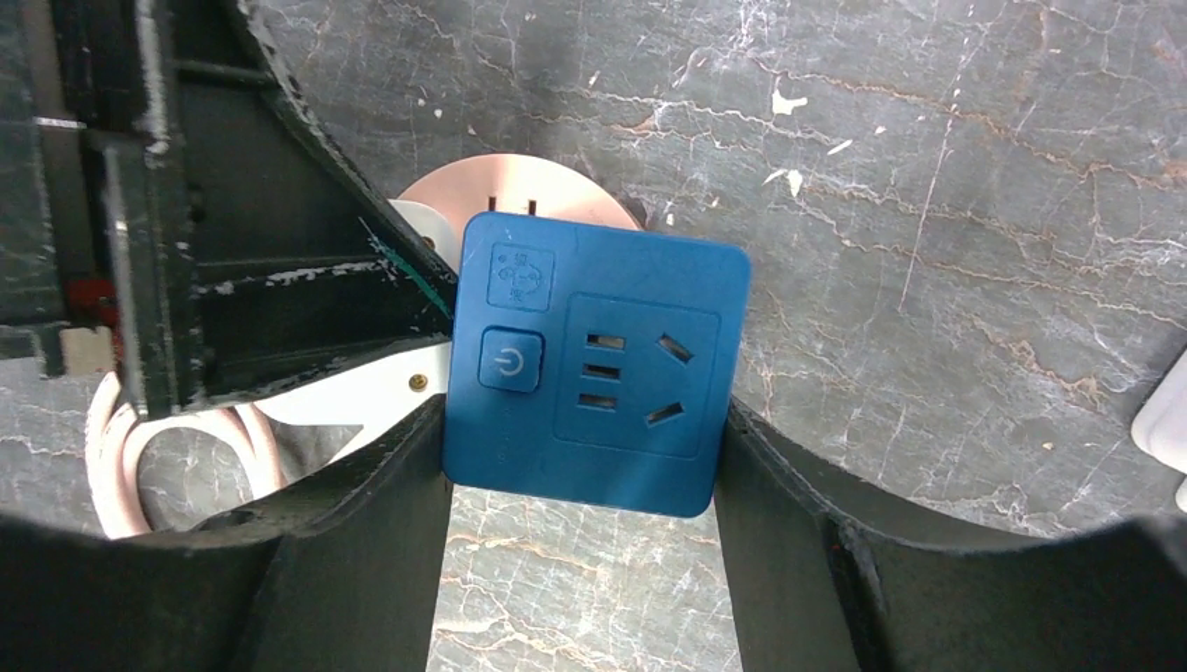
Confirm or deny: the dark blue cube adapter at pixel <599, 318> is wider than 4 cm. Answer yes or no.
Yes
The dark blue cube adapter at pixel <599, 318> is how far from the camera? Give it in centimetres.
12.2
